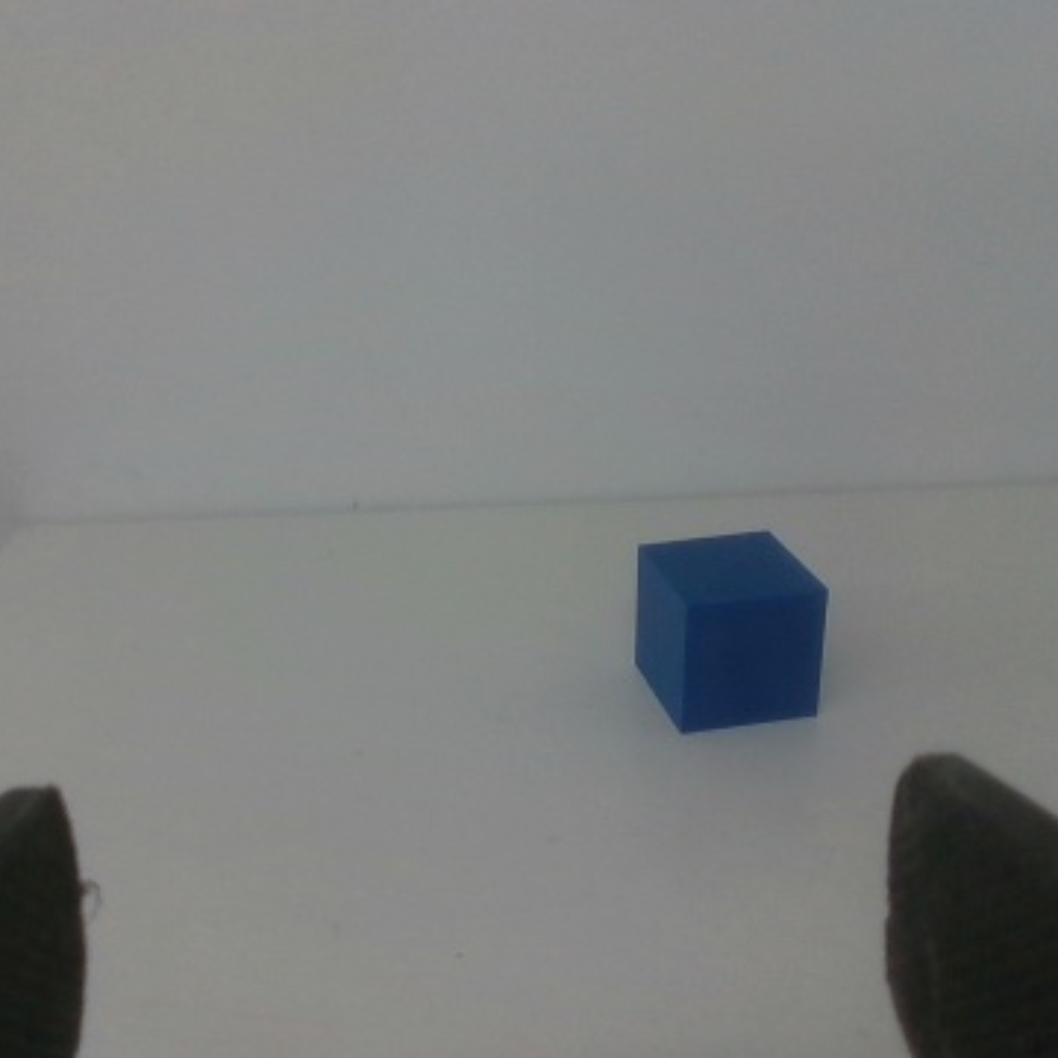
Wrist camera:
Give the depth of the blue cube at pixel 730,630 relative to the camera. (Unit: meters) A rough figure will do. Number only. 0.45
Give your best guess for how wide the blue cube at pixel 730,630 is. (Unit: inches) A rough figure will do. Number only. 3
